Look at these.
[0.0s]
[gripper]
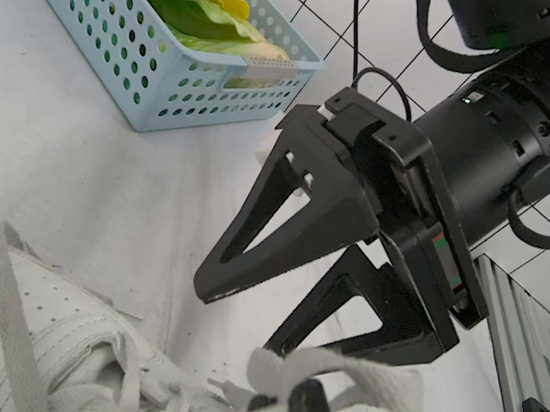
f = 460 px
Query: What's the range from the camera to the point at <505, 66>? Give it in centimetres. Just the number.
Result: 18.2
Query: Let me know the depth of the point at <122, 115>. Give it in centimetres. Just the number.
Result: 34.1
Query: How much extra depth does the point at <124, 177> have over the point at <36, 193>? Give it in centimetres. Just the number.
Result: 4.9
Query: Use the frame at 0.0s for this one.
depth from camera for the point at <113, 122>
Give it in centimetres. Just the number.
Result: 33.1
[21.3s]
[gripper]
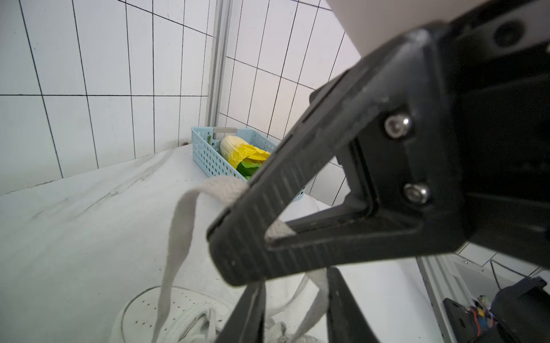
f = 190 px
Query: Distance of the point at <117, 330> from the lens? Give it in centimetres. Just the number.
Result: 17.5
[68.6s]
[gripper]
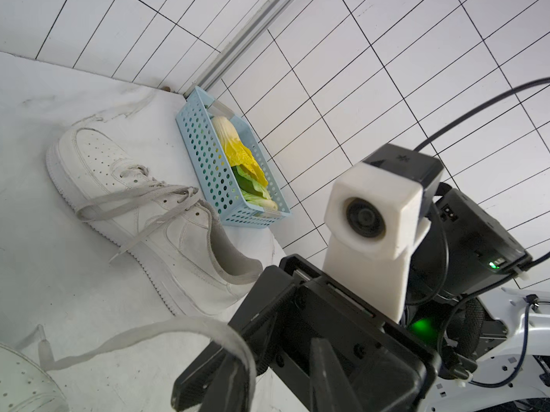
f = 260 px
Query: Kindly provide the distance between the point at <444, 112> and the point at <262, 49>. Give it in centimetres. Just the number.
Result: 43.1
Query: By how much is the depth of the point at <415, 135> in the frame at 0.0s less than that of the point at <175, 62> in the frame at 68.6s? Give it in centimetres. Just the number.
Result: 41.0
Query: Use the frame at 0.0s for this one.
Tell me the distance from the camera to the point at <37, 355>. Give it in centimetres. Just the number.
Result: 15.9
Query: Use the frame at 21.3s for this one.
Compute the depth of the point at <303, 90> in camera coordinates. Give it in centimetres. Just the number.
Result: 53.2
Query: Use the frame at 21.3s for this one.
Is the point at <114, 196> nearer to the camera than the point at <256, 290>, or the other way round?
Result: point at <256, 290>
